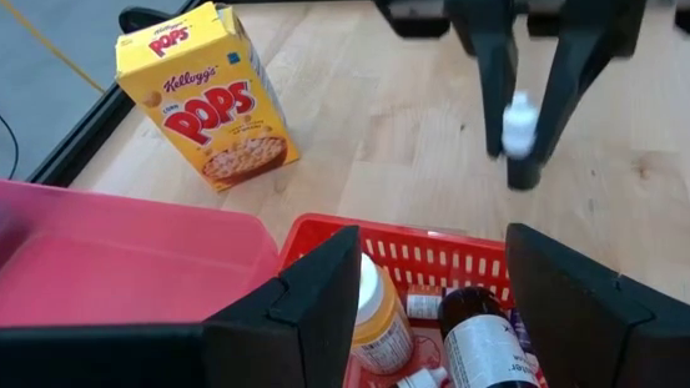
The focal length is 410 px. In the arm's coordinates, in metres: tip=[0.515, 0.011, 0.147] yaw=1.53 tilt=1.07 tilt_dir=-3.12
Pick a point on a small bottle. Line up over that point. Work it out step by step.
Small bottle: pixel (488, 363)
Spot straight below the gripper: (445, 354)
Offset right in the image ≈ 0.017 m
Offset up in the image ≈ -0.009 m
Image right, in the arm's axes = (cos(yaw), sin(yaw)) = (cos(1.53), sin(1.53)) = (0.041, 0.999)
Image up, in the arm's axes = (-sin(yaw), cos(yaw)) = (-0.999, 0.041)
Move = offset right * image right + offset up * image up = 0.017 * (0.041, 0.999) + (-0.009) * (-0.999, 0.041) = (0.010, 0.017) m
Goal = tip + move = (0.515, 0.011) + (0.010, 0.017) = (0.525, 0.028) m
Length of the move = sqrt(0.010^2 + 0.017^2) = 0.01972 m
Lined up already (within 0.02 m)? 0.01972 < 0.02, so yes
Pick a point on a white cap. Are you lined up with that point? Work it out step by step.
White cap: pixel (519, 120)
Spot straight below the gripper: (445, 354)
Offset right in the image ≈ 0.040 m
Offset up in the image ≈ 0.071 m
Image right, in the arm's axes = (cos(yaw), sin(yaw)) = (cos(1.53), sin(1.53)) = (0.041, 0.999)
Image up, in the arm's axes = (-sin(yaw), cos(yaw)) = (-0.999, 0.041)
Move = offset right * image right + offset up * image up = 0.040 * (0.041, 0.999) + 0.071 * (-0.999, 0.041) = (-0.069, 0.043) m
Goal = tip + move = (0.515, 0.011) + (-0.069, 0.043) = (0.446, 0.054) m
Length of the move = sqrt((-0.069)^2 + 0.043^2) = 0.081 m
Lined up (within 0.02 m)? 0.081 >= 0.02, so no
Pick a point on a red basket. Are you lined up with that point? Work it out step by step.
Red basket: pixel (428, 257)
Spot straight below the gripper: (445, 354)
Offset right in the image ≈ -0.005 m
Offset up in the image ≈ 0.049 m
Image right, in the arm's axes = (cos(yaw), sin(yaw)) = (cos(1.53), sin(1.53)) = (0.041, 0.999)
Image up, in the arm's axes = (-sin(yaw), cos(yaw)) = (-0.999, 0.041)
Move = offset right * image right + offset up * image up = -0.005 * (0.041, 0.999) + 0.049 * (-0.999, 0.041) = (-0.049, -0.003) m
Goal = tip + move = (0.515, 0.011) + (-0.049, -0.003) = (0.466, 0.008) m
Length of the move = sqrt((-0.049)^2 + (-0.003)^2) = 0.049 m
Lined up (within 0.02 m)? 0.049 >= 0.02, so no
